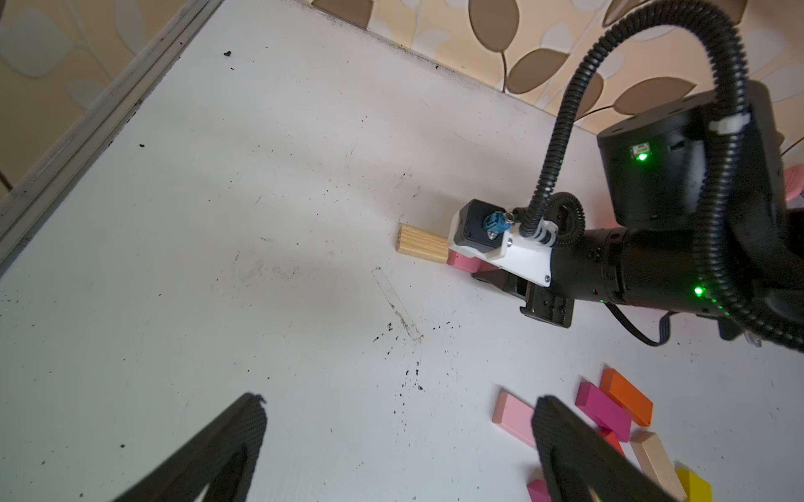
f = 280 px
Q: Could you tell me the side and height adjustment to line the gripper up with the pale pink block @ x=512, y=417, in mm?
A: right 111, down 176
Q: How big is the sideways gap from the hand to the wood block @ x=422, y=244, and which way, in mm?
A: right 26
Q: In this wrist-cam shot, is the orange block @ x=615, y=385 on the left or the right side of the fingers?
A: right
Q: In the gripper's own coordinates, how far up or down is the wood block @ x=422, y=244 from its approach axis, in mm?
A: down 53
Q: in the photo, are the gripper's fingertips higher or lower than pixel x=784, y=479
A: higher
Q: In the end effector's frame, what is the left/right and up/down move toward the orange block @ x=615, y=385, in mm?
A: right 253, down 193
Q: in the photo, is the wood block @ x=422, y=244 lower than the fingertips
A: no
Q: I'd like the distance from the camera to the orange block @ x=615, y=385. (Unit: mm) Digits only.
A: 328
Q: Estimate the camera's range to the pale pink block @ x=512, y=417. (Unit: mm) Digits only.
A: 278
